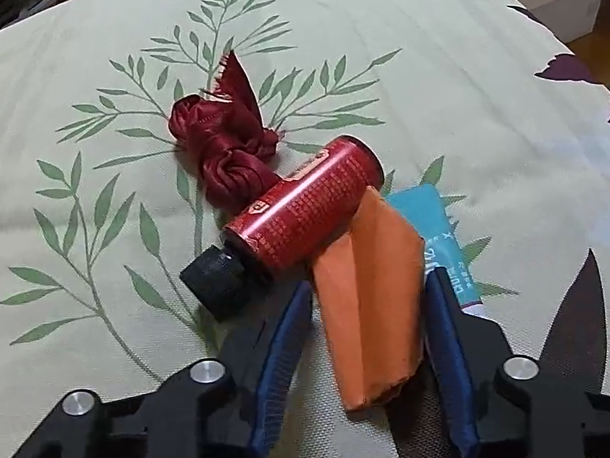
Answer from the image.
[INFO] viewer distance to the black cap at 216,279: 0.11 metres
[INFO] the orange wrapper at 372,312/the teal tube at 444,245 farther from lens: The teal tube
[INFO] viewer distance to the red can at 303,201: 0.13 metres
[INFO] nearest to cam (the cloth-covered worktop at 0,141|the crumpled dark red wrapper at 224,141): The crumpled dark red wrapper
